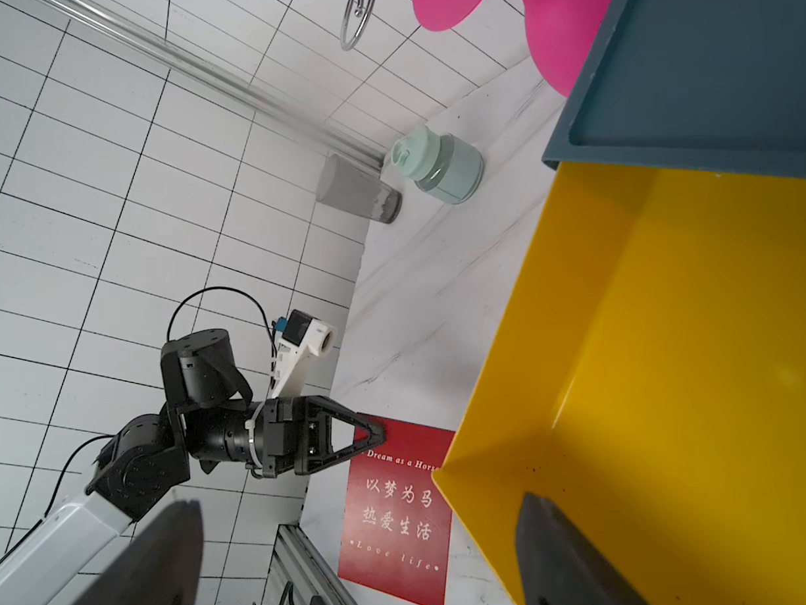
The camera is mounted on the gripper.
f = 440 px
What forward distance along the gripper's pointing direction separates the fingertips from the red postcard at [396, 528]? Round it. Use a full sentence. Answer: The gripper's remaining advance to be level with the red postcard at [396, 528] is 0.20 m.
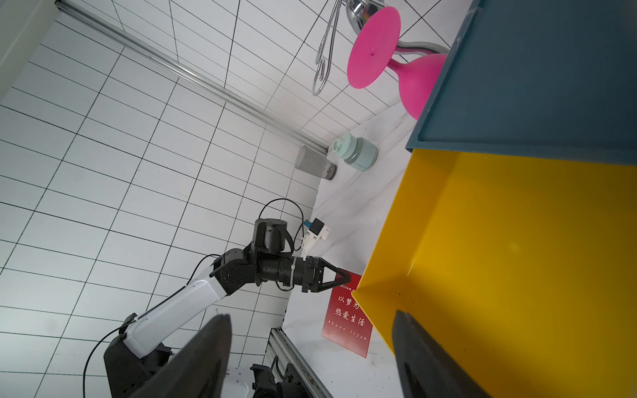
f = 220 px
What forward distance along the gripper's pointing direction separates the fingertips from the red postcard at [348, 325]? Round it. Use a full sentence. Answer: The gripper's remaining advance to be level with the red postcard at [348, 325] is 0.25 m.
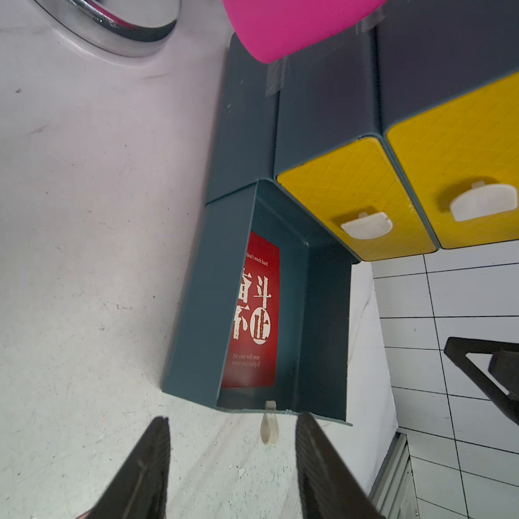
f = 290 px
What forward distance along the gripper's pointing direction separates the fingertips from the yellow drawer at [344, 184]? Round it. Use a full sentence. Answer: The gripper's remaining advance to be level with the yellow drawer at [344, 184] is 0.15 m.
